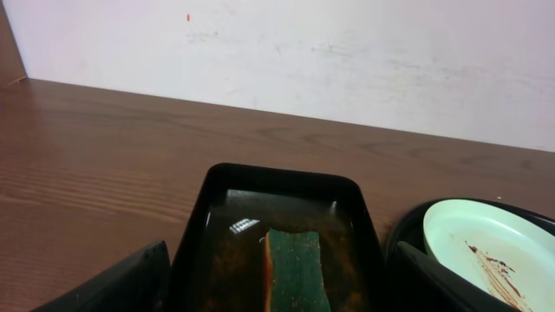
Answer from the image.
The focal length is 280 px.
1. State whether the back mint plate seen at (494,252) appears left or right of the gripper.
Right
2. Checking: how far is the back mint plate seen at (494,252) from my camera right now?
Around 32.6 cm
